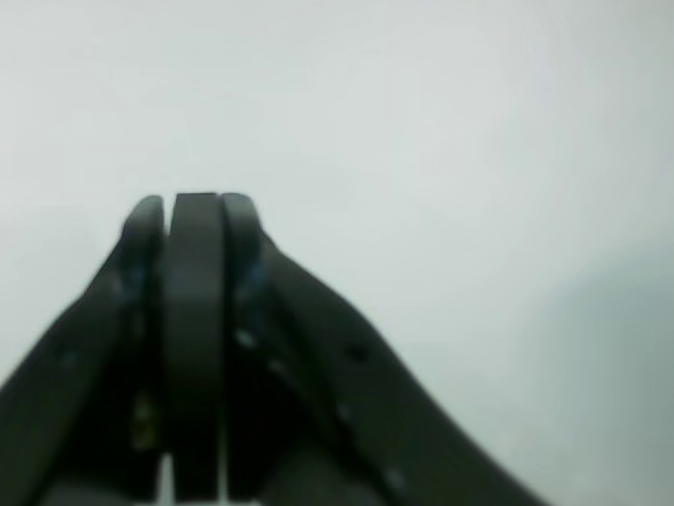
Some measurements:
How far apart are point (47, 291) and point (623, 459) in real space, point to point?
It's about 13.7 cm.
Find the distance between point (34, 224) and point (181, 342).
I get 9.8 cm.
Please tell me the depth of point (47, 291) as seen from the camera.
The depth is 16.8 cm.
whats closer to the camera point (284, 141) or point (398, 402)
It's point (398, 402).
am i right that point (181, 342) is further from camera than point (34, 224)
Nope.
